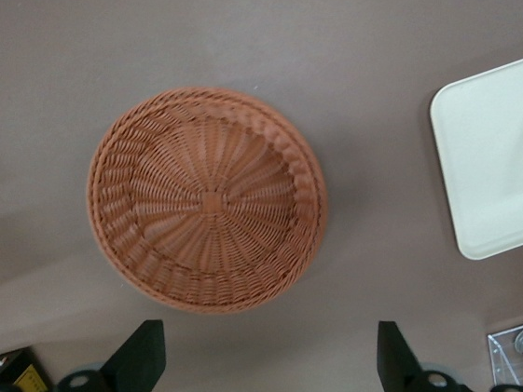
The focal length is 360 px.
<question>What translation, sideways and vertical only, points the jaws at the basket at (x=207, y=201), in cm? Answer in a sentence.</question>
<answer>Pointing the fingers straight at the basket calls for a shift of 11.1 cm to the left and 1.0 cm up.</answer>
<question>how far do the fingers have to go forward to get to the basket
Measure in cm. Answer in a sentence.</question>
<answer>The forward distance from the fingertips along the gripper's axis to the basket is 32.9 cm.</answer>
